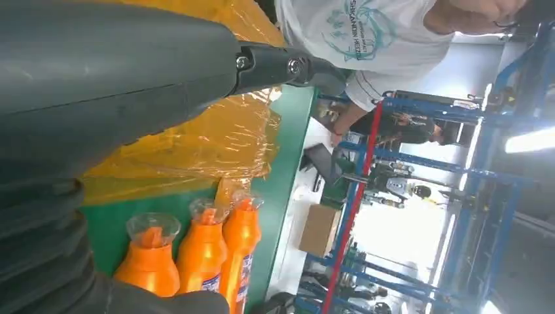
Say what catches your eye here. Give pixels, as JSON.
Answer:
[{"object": "sheet", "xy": [197, 137]}]

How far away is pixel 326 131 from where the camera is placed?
3.928 feet
